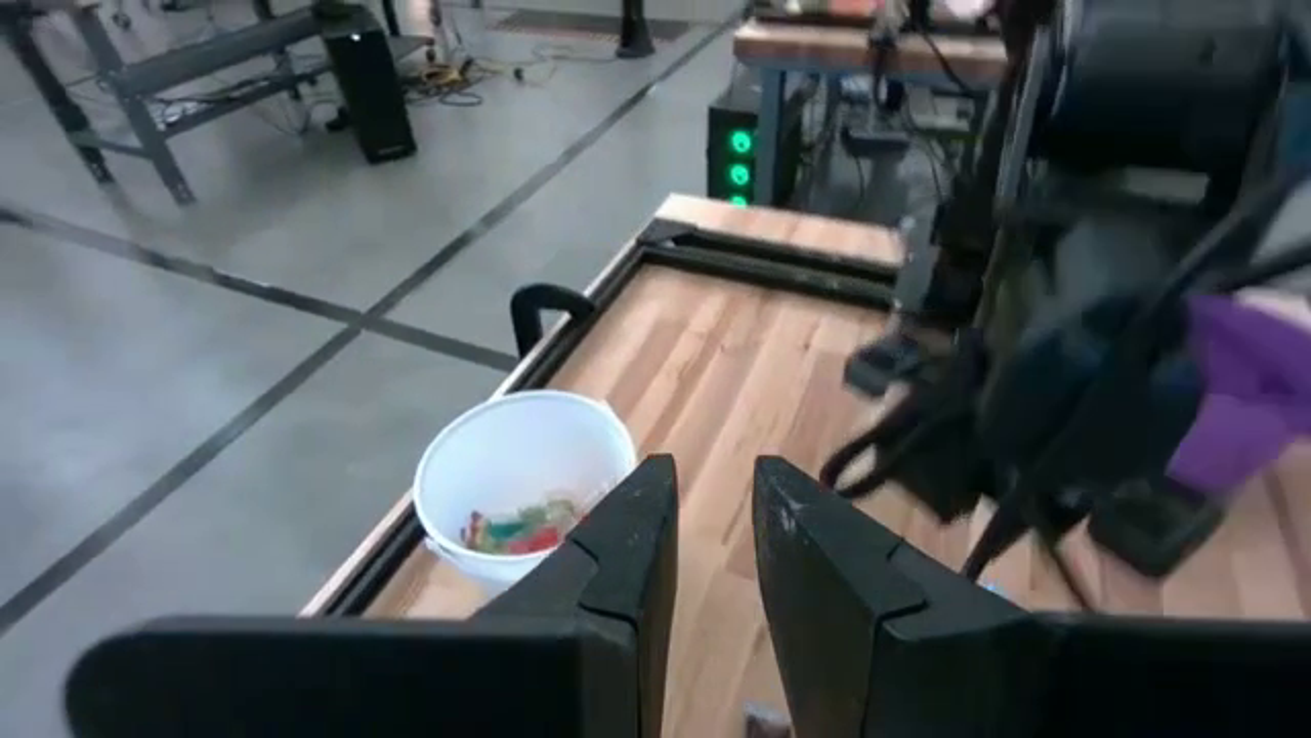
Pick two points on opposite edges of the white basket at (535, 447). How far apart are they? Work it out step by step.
Physical span ≈ 15.1 cm
Edges: (435, 552), (588, 398)
Span in the image = sqrt((588 - 435)^2 + (552 - 398)^2) = 217 px
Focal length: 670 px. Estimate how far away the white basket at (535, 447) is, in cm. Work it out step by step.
Depth = focal length * physical span / span in the image = 670 * 15.1 / 217 = 46.6 cm
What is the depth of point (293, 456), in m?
1.816
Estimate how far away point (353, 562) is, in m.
0.513
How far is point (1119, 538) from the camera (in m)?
0.277
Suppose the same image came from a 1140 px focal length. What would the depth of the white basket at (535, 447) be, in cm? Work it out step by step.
Depth = focal length * physical span / span in the image = 1140 * 15.1 / 217 = 79.3 cm
